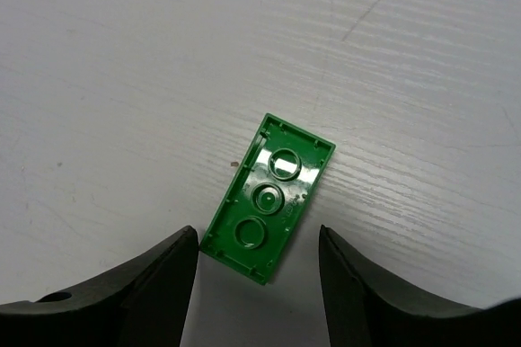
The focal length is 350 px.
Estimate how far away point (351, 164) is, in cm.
15.1
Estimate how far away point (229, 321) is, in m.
0.155
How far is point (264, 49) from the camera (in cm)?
15.9
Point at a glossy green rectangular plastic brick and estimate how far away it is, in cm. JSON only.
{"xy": [285, 162], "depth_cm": 15.0}
